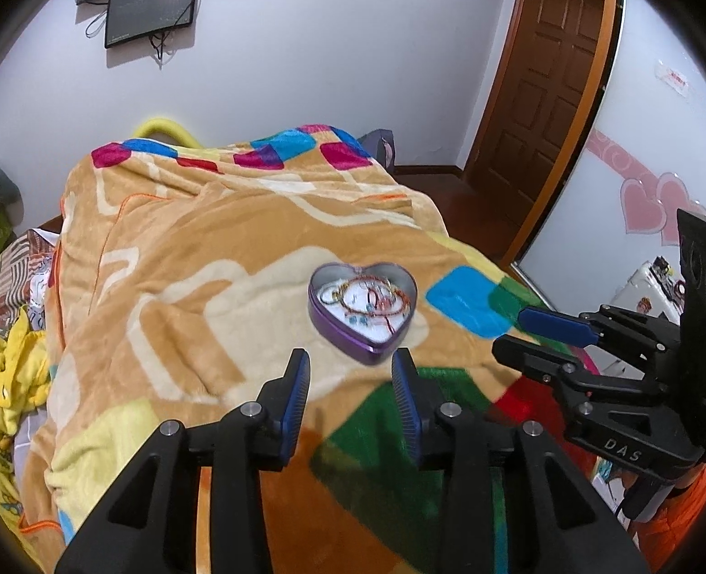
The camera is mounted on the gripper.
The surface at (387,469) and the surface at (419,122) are 188.9 centimetres apart.
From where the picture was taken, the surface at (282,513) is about 11.5 centimetres away.
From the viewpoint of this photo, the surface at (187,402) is 15.2 centimetres away.
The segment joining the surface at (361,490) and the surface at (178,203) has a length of 44.5 centimetres.
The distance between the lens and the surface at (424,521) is 13.3 centimetres.
